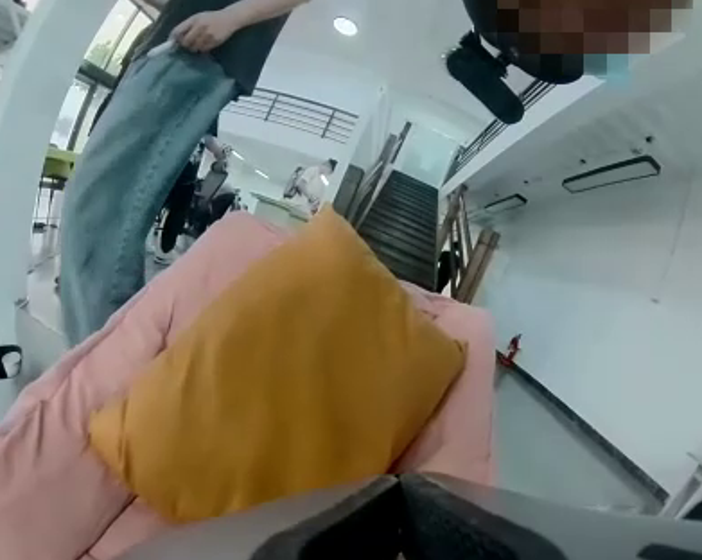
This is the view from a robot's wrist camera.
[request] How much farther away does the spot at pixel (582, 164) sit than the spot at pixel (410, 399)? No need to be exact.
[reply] 6 ft
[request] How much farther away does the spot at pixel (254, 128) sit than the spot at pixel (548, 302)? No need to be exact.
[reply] 10 ft
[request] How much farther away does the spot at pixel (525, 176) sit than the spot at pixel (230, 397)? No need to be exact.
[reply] 10 ft
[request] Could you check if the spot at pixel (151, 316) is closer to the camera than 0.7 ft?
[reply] No
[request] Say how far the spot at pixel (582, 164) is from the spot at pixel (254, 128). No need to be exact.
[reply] 20 ft
